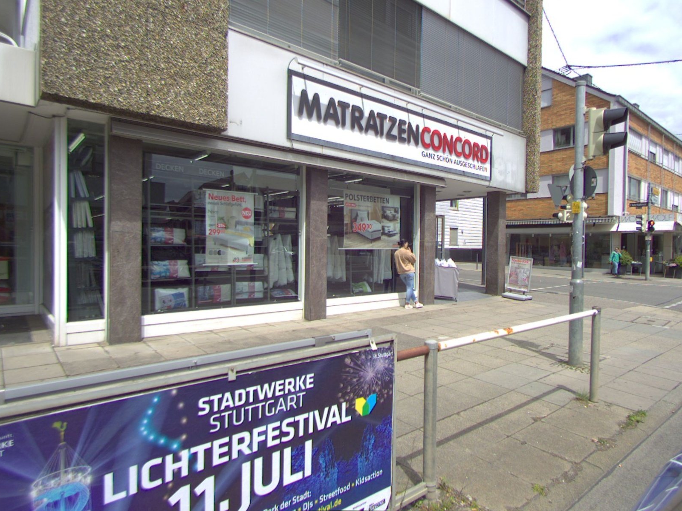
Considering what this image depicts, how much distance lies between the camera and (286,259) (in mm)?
8748

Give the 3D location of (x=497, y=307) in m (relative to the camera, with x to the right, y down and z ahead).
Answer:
(3.62, 1.15, 9.78)

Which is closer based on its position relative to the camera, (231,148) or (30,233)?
(231,148)

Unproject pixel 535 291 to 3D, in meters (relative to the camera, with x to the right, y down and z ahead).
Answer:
(6.04, 1.08, 13.09)

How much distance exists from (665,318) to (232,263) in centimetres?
892

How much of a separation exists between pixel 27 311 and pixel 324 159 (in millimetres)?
5618

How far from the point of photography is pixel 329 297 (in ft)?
27.2

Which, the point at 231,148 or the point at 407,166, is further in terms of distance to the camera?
the point at 407,166

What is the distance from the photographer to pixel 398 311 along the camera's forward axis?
343 inches

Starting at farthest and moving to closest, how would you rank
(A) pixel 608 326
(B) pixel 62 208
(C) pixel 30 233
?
(A) pixel 608 326 → (C) pixel 30 233 → (B) pixel 62 208

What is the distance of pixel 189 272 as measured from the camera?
7285 mm

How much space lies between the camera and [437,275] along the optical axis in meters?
10.7

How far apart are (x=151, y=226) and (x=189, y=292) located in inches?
48.7

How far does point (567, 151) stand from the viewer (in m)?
25.4

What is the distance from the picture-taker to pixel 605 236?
32.7 meters

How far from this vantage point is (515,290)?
1177cm

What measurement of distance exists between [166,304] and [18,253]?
2672 millimetres

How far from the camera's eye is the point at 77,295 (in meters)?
5.79

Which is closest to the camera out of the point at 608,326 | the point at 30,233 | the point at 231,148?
the point at 231,148

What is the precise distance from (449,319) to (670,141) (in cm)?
3235

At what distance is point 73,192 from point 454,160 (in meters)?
7.53

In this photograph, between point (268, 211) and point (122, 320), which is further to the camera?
point (268, 211)

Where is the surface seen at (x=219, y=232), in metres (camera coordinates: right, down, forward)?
(-1.98, -0.36, 6.92)
